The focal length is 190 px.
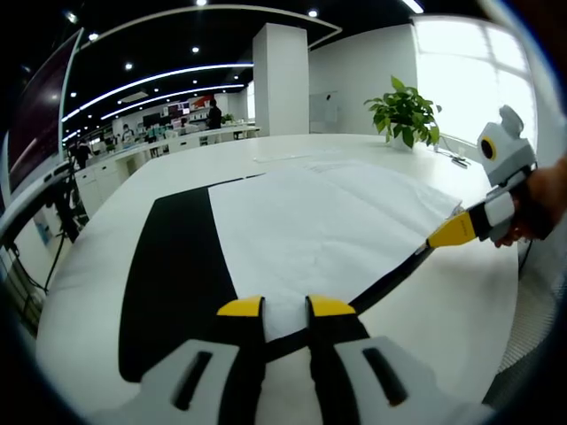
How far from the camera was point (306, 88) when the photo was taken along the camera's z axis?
255.6 cm

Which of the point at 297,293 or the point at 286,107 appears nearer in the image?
the point at 297,293

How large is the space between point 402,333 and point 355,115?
3202mm

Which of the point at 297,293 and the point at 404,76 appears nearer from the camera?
the point at 297,293

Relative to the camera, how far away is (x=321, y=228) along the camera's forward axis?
0.191 meters

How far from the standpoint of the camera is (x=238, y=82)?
17.701ft

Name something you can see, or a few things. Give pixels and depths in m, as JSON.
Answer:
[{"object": "leafy potted plant", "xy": [403, 110], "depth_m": 0.639}]

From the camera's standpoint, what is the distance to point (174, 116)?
3689mm

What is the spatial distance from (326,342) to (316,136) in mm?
1082

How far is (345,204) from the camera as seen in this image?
22.8 centimetres

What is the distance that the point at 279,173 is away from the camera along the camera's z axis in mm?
356

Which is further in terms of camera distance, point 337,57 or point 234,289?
point 337,57

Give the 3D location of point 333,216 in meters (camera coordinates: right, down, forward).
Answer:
(0.055, 0.004, 0.208)

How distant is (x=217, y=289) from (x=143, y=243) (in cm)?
13.2

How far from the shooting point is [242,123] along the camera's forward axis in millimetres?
4791

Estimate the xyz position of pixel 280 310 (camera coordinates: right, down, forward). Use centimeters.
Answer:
(-0.4, 6.6, 11.4)

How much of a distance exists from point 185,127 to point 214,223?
4024 mm

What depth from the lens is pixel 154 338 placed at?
84 mm
